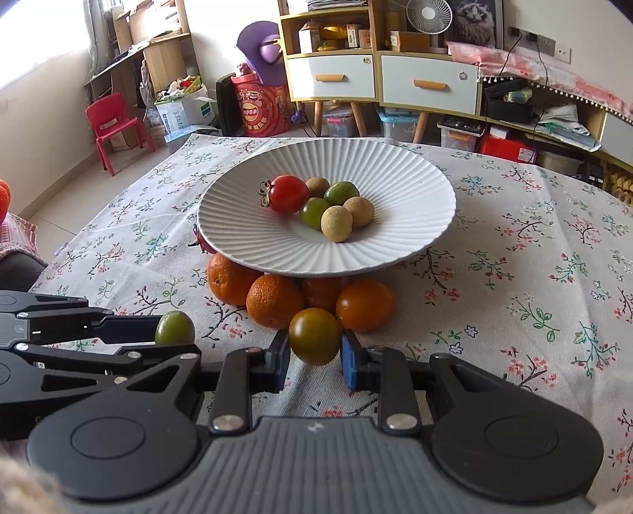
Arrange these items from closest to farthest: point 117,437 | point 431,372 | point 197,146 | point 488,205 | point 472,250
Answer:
point 117,437 < point 431,372 < point 472,250 < point 488,205 < point 197,146

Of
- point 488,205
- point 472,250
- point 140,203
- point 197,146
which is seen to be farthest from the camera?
point 197,146

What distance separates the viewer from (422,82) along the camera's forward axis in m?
0.86

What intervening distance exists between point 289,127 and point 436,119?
72.1 centimetres

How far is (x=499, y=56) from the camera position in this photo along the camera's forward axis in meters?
0.68

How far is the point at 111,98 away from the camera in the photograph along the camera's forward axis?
1.37 m

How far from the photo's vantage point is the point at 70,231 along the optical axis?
1.06m

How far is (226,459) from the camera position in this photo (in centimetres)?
4.5

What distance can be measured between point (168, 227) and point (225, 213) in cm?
11.2

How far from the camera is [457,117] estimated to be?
936 mm

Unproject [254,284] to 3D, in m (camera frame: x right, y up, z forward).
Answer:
(-0.037, -0.010, 0.183)

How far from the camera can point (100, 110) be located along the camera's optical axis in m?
1.35

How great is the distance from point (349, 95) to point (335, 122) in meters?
0.17

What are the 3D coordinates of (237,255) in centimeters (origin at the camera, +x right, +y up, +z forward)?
(-4.8, 0.8, 18.2)

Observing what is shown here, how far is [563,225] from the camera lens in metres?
0.22

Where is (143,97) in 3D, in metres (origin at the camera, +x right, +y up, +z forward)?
(-1.038, 1.042, 1.346)

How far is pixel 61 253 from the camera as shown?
1.014ft

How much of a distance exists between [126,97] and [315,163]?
212.0cm

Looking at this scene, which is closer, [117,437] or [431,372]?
[117,437]

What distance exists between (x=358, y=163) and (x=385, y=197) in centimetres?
5.6

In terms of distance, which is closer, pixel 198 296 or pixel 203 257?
pixel 198 296

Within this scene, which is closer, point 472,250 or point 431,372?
point 431,372

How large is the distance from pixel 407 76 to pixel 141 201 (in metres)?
0.98
